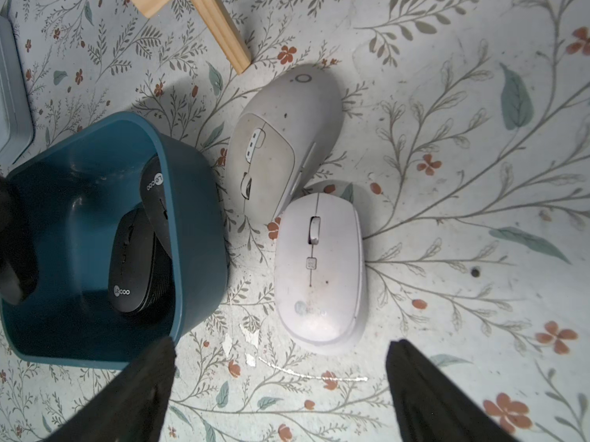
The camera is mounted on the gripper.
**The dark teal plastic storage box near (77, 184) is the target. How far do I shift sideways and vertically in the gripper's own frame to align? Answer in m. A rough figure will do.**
left: 0.22, then down: 0.02

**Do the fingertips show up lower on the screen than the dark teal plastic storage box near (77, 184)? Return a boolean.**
true

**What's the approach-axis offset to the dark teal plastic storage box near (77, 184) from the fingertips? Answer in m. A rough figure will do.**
0.20

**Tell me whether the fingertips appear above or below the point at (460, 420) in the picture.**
above

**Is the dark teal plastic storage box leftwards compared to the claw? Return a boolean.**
true

